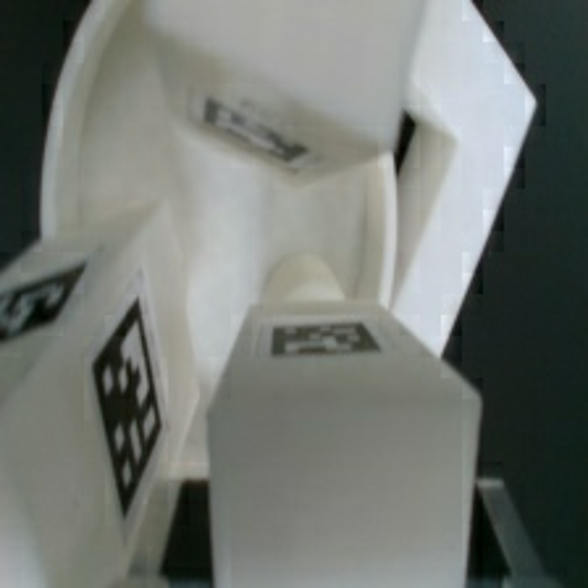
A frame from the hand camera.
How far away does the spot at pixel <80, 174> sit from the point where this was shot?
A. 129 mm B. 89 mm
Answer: A. 129 mm
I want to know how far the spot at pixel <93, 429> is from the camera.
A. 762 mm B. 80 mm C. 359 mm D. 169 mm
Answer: B. 80 mm
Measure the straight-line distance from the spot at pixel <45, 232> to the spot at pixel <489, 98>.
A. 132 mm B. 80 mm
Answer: A. 132 mm
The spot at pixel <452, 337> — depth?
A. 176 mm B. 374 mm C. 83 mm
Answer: A. 176 mm
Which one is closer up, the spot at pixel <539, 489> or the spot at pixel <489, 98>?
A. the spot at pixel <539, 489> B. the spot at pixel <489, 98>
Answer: B. the spot at pixel <489, 98>
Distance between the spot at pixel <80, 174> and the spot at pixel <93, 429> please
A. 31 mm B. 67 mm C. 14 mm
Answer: B. 67 mm
